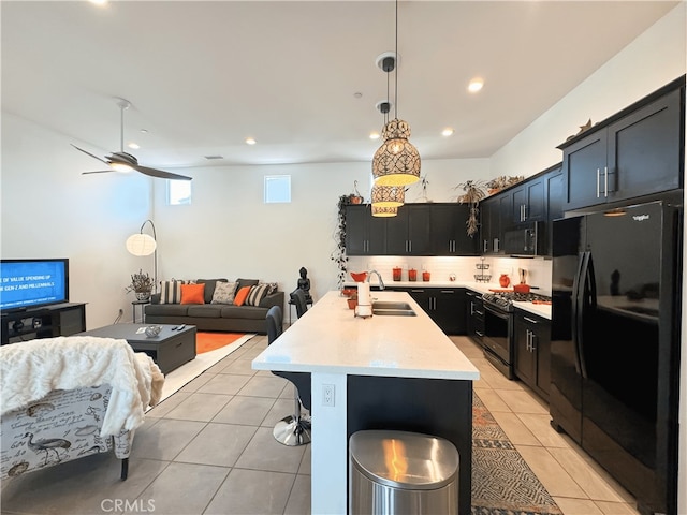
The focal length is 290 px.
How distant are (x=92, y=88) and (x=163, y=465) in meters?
3.69

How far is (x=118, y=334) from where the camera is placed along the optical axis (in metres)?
3.51

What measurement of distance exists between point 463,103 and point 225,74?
8.54 feet

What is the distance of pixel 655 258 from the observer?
1559mm

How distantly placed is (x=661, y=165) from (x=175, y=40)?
3498 mm

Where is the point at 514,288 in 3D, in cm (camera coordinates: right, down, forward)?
(227, 41, 387)

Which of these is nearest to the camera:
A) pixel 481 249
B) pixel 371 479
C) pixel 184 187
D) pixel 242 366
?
pixel 371 479

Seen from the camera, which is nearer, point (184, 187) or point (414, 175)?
point (414, 175)

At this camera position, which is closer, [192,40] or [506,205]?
[192,40]

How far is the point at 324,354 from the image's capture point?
61.4 inches

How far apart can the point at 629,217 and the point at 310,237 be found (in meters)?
4.90

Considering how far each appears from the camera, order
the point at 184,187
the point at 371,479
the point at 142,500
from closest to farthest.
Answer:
the point at 371,479 < the point at 142,500 < the point at 184,187

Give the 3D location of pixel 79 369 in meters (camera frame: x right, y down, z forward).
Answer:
(-1.48, 0.63, 1.63)

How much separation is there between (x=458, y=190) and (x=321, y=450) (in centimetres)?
529

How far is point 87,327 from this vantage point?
490cm

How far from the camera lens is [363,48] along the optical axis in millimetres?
2465

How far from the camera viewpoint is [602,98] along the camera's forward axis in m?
2.77

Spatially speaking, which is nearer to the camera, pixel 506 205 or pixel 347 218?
pixel 506 205

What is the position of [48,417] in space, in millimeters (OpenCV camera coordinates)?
(-1675, 912, 1657)

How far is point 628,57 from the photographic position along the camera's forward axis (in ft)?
8.11

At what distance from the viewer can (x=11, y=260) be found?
3.54 metres

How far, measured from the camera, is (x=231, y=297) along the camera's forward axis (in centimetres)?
553

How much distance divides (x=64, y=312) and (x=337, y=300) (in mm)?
3834
